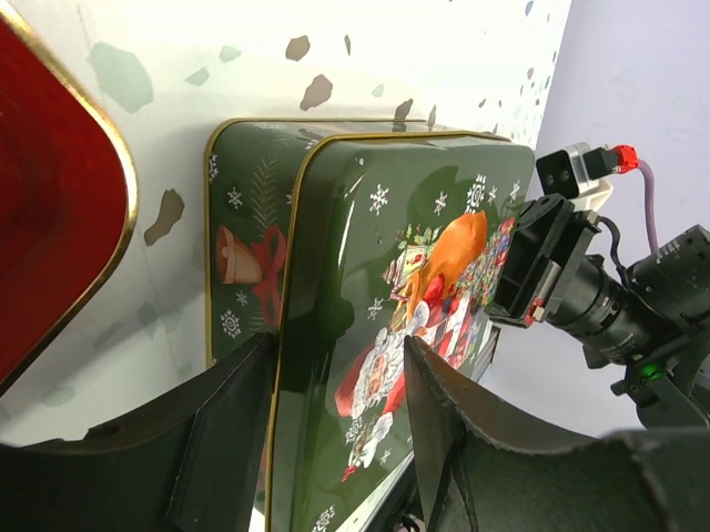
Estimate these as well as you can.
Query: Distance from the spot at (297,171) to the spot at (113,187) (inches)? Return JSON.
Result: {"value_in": 1.8}
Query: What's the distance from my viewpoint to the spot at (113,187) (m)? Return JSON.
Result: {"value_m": 0.104}
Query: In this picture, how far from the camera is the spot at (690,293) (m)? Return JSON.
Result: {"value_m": 0.299}
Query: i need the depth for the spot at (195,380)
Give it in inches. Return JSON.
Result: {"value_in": 3.9}
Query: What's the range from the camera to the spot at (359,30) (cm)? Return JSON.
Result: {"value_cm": 18.8}
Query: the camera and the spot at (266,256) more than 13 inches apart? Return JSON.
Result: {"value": false}
